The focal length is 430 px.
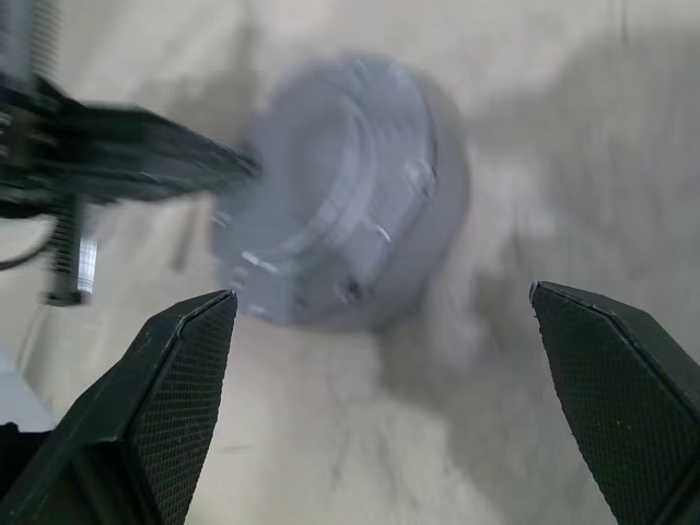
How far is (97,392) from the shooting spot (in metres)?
0.063

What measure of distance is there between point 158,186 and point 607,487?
14.0 centimetres

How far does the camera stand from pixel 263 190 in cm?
14.3

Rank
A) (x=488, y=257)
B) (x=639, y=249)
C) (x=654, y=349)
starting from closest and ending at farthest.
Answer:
(x=654, y=349) → (x=639, y=249) → (x=488, y=257)

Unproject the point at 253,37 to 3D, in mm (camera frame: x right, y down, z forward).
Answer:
(-51, -126, 241)

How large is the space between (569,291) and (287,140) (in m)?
0.098

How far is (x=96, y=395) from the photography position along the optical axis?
6.2cm

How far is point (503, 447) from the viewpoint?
0.383 ft

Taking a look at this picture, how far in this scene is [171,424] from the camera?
6.6cm

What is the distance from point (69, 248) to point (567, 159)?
17.8 cm

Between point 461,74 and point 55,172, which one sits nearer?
point 55,172

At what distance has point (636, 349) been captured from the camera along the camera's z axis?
0.219 ft

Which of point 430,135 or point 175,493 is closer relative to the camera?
point 175,493

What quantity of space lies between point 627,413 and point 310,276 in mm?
84

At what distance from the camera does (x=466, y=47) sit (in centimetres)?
16.2

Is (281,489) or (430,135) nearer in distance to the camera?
(430,135)

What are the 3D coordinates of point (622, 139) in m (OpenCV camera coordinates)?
(0.081, -0.036, 0.125)

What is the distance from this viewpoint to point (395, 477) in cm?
13.3

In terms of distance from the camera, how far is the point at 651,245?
11.4 cm

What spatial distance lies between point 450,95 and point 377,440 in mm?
125

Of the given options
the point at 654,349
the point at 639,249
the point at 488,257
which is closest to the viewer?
the point at 654,349

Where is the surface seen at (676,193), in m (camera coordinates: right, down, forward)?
(0.089, -0.018, 0.114)

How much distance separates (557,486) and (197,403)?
9.1cm
